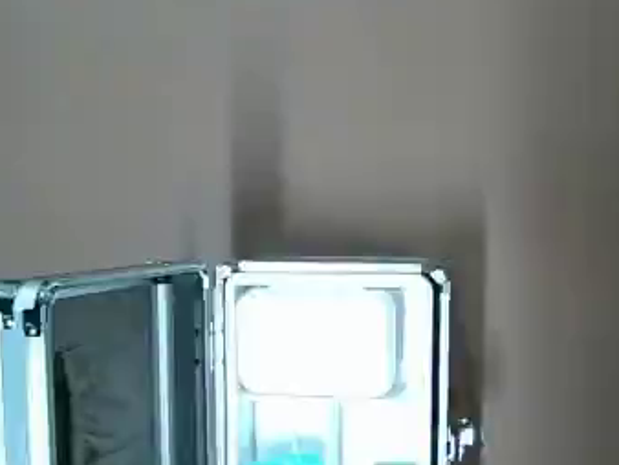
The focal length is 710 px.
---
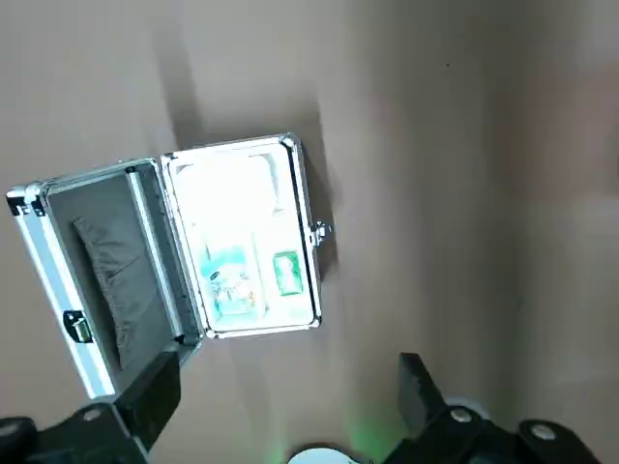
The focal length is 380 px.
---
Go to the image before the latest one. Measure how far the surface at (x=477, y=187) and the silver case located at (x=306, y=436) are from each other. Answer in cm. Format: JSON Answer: {"estimate_cm": 24.7}
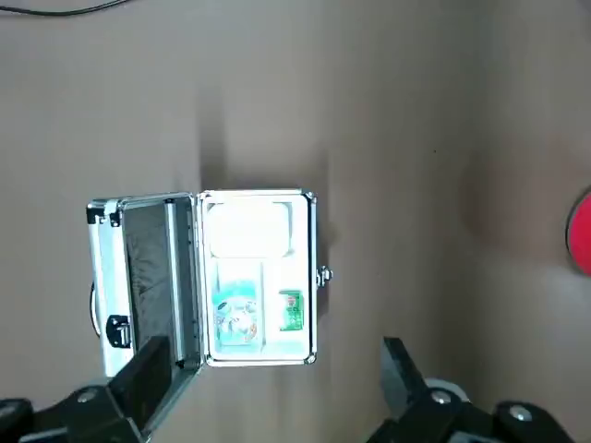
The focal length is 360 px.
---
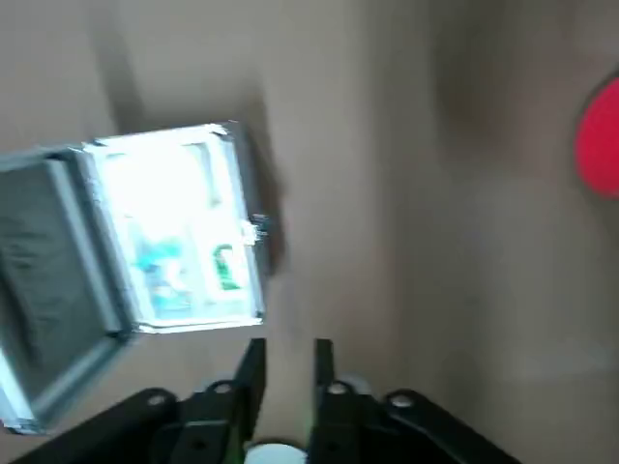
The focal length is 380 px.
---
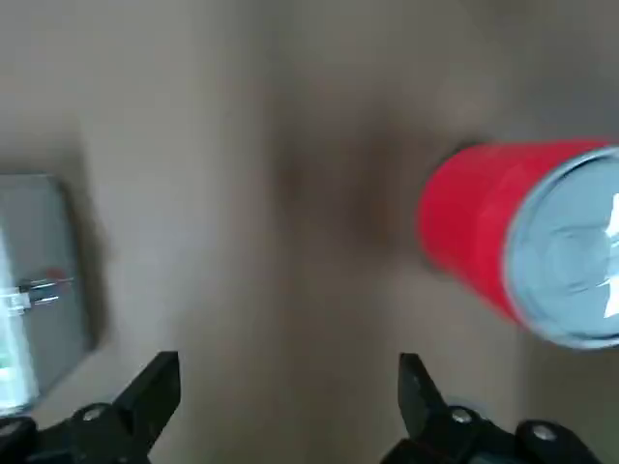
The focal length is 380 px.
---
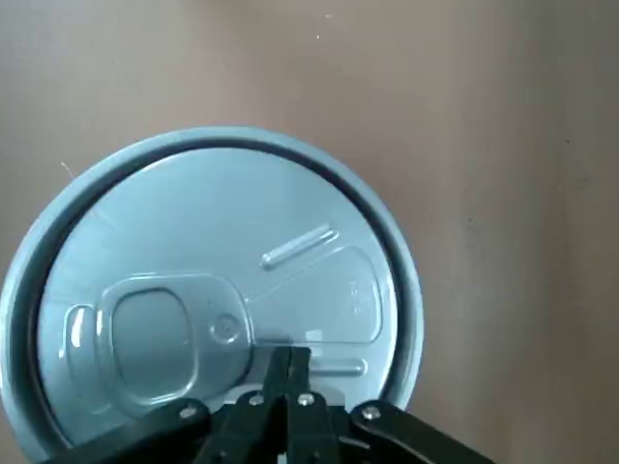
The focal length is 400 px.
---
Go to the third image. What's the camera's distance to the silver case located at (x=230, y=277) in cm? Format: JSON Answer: {"estimate_cm": 53.1}
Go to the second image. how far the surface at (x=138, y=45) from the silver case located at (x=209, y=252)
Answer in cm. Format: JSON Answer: {"estimate_cm": 30.6}
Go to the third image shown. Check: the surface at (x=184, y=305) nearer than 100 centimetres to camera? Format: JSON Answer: {"estimate": true}
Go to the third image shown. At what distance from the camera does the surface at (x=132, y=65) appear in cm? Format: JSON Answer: {"estimate_cm": 58.0}
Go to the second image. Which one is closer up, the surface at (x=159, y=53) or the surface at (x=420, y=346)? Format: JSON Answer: {"estimate": "surface at (x=159, y=53)"}
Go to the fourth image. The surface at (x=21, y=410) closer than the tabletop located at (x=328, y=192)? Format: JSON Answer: {"estimate": true}
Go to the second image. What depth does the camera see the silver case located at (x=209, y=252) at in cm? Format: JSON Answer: {"estimate_cm": 50.7}
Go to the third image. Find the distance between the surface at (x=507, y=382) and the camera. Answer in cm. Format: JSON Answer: {"estimate_cm": 67.0}
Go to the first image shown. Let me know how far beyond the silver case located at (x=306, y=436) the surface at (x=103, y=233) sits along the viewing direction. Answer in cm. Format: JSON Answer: {"estimate_cm": 12.8}
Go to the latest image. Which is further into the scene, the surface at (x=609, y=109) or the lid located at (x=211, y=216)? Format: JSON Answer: {"estimate": "surface at (x=609, y=109)"}
